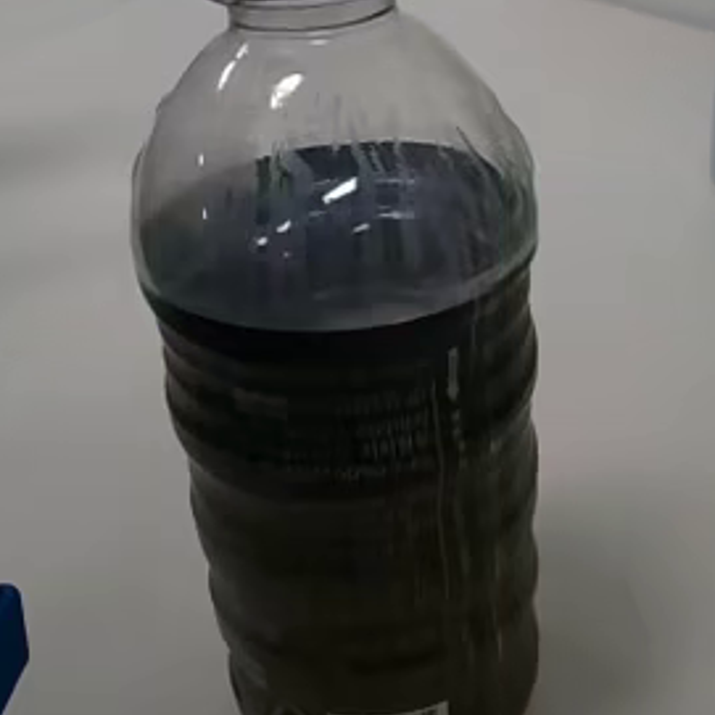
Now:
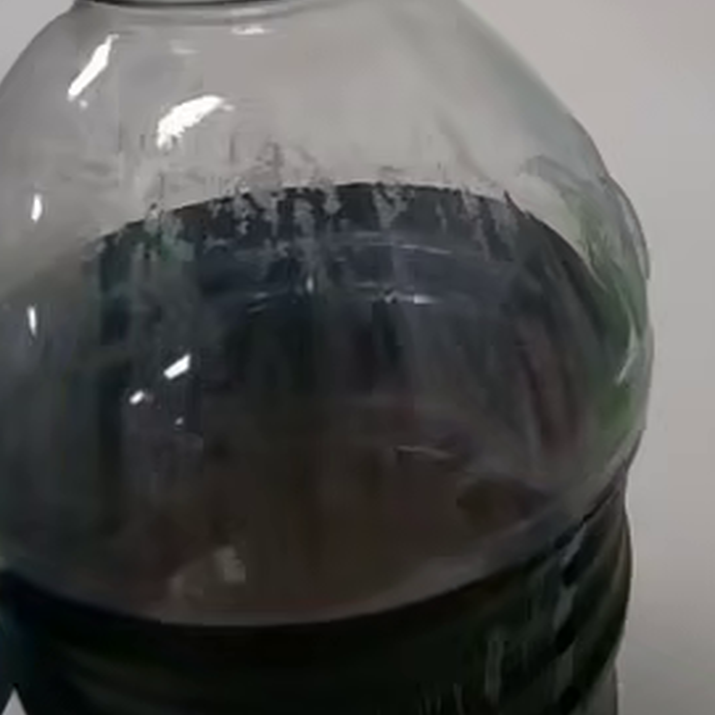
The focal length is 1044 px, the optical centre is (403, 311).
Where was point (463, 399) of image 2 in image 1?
[429, 223]
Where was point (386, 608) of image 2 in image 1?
[393, 328]
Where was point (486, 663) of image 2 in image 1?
[446, 372]
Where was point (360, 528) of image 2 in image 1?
[379, 285]
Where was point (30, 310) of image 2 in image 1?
[211, 184]
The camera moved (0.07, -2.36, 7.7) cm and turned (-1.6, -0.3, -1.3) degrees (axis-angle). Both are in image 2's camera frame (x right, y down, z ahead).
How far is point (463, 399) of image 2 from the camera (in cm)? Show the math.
In image 1: (429, 223)
Lens distortion: small
Without the rotation = (429, 223) rotated by (1.6, 0.3, 1.3) degrees = (437, 194)
Shift in y = 194 - 399 = -205 px
Pixels from centre = 194 - 311 = -117 px
Depth = (focal length × move down - pixels from centre × move ahead) / shift = (1044 × (-2.36) - (-117) × 7.7) / (-205) = (-2463.84 - (-900.9)) / (-205) = -1562.94 / (-205) = 7.6 cm
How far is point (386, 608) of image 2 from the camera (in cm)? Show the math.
In image 1: (393, 328)
Lens distortion: small
Without the rotation = (393, 328) rotated by (1.6, 0.3, 1.3) degrees = (398, 299)
Shift in y = 299 - 608 = -309 px
Pixels from centre = 299 - 311 = -12 px
Depth = (focal length × move down - pixels from centre × move ahead) / shift = (1044 × (-2.36) - (-12) × 7.7) / (-309) = (-2463.84 - (-92.4)) / (-309) = -2371.44 / (-309) = 7.7 cm
